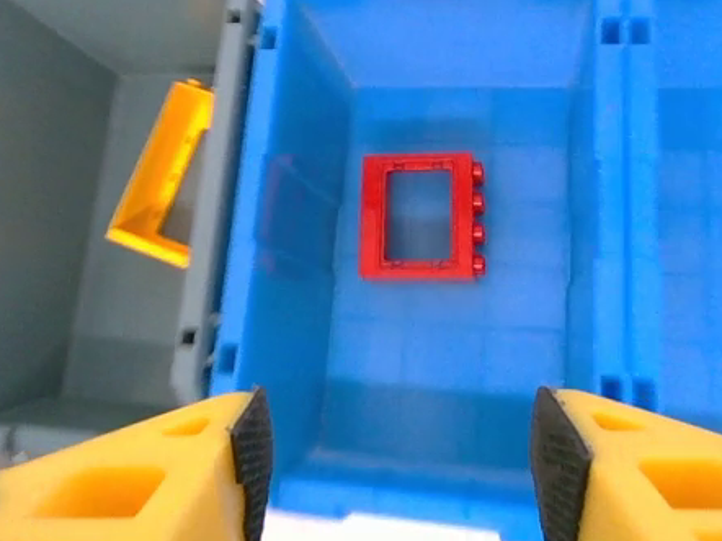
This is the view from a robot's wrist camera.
Query: What's the left-right separation from the fingertips to the dark grey bin at 20,115, in cm? Answer in a sentence.
Result: The lateral move that lines the hand up with the dark grey bin at 20,115 is 19.9 cm to the left.
Query: the depth at the blue bin at 610,164, in cm? Answer in a sentence.
Result: The depth at the blue bin at 610,164 is 23.8 cm.
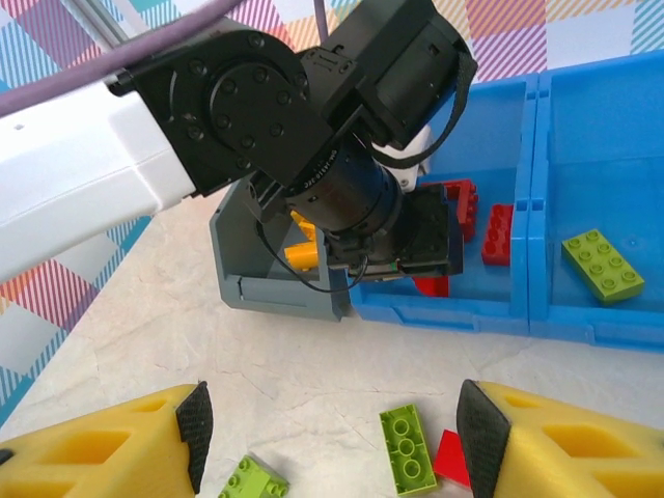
Query: What's the left-right separation from the fingertips to the lime green brick at 407,449, in cm? Answer in a sentence.
Result: The lateral move that lines the hand up with the lime green brick at 407,449 is 6.2 cm to the right.
Query: the depth at the lime green brick at 407,449, in cm? Answer in a sentence.
Result: The depth at the lime green brick at 407,449 is 32.6 cm.
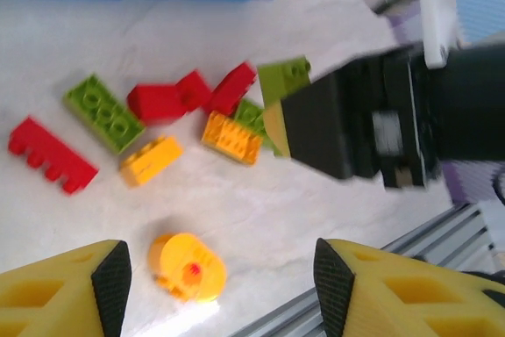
Query: What's the left-right separation from the fingertips to the round yellow lego at 188,268, in cm? Answer in a sentence.
Result: The lateral move that lines the hand up with the round yellow lego at 188,268 is 2.5 cm to the left.
Query: the depth at the round yellow lego at 188,268, in cm? Answer in a sentence.
Result: The depth at the round yellow lego at 188,268 is 27.3 cm.
